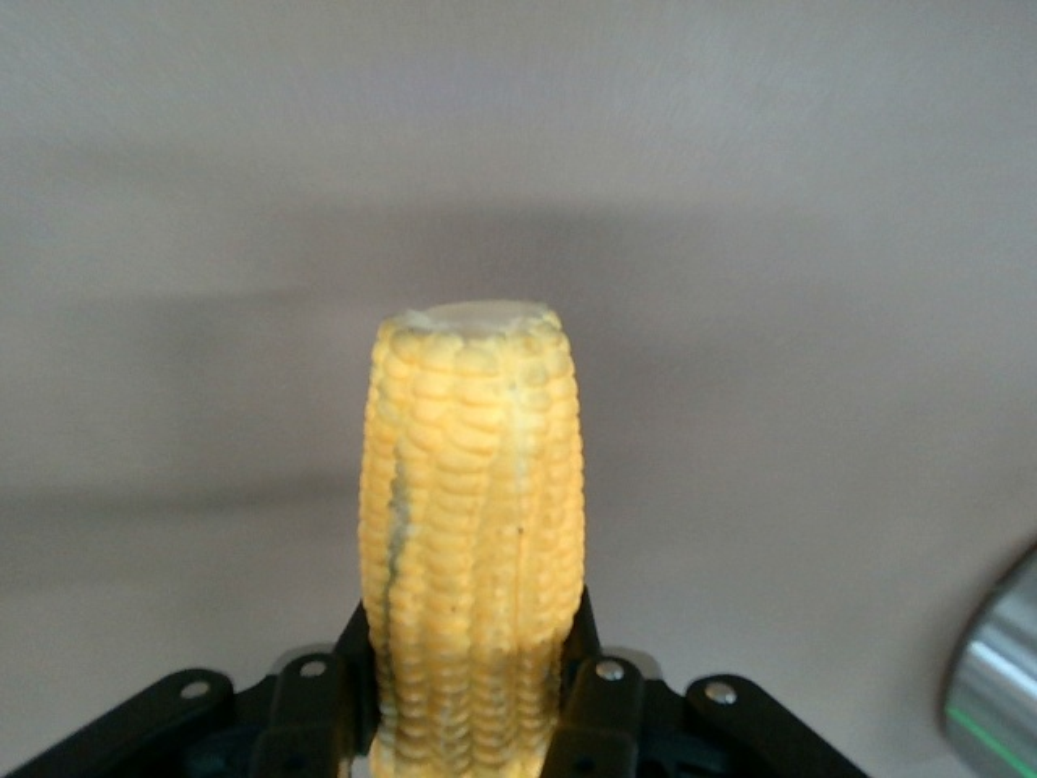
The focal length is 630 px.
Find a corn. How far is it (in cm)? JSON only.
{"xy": [473, 449], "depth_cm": 12.5}
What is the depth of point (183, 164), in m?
0.180
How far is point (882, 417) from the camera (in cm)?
30.3
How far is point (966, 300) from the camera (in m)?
0.295
